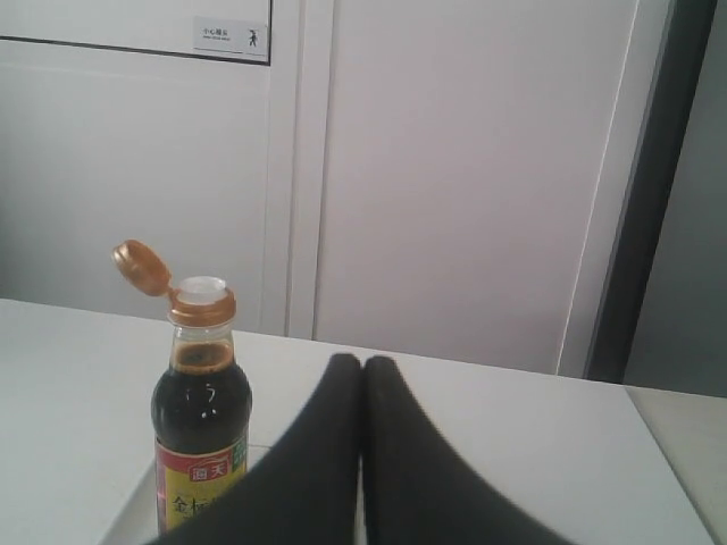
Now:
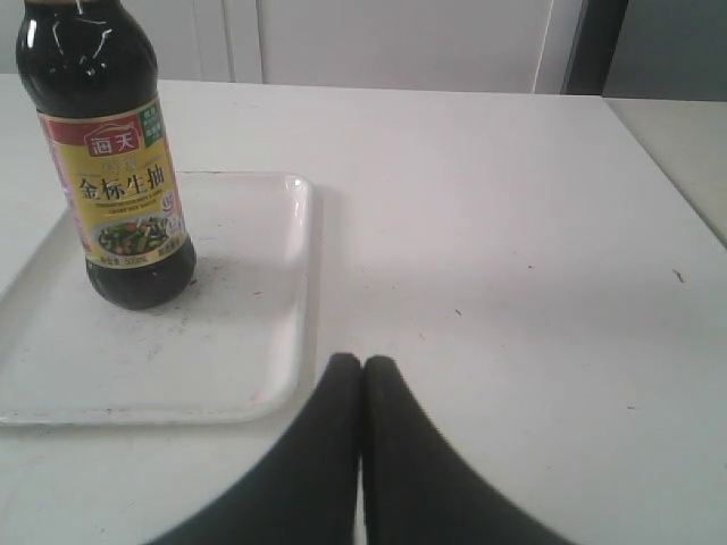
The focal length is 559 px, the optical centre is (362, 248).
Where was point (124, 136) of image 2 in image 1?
[218, 466]
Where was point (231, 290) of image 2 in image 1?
out of view
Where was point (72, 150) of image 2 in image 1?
[176, 475]
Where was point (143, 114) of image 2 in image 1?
[236, 447]
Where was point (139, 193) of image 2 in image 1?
hidden
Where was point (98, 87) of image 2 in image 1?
[208, 432]
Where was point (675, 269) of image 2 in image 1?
out of view
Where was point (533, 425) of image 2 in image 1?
out of view
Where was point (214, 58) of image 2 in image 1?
[270, 287]
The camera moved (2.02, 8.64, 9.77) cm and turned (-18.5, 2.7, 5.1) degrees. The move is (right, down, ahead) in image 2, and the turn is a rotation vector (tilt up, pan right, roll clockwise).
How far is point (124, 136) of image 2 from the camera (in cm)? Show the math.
Same point in image 1: (218, 466)
Lens distortion: small
With the camera's turn undone = (218, 466) rotated by (18.5, -2.7, -5.1) degrees = (212, 289)
Shift in y = 289 - 136 = 153 px
Pixels from centre = 289 - 248 = 41 px
Depth = (focal length × move down - pixels from centre × move ahead) / shift = (559 × 8.64 - 41 × 9.77) / 153 = (4829.76 - 400.57) / 153 = 4429.19 / 153 = 28.9 cm
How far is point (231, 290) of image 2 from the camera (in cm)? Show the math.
Same point in image 1: out of view, so can't triangulate
Estimated depth ≈ 38.5 cm
